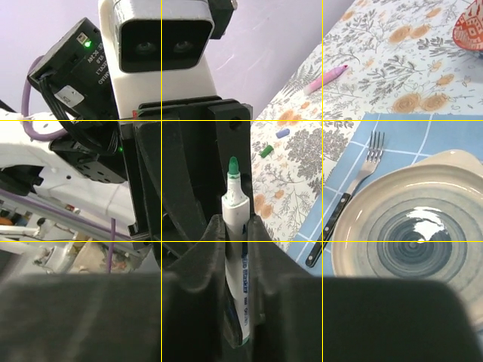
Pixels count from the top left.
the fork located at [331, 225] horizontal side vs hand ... right
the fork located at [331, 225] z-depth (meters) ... 0.409
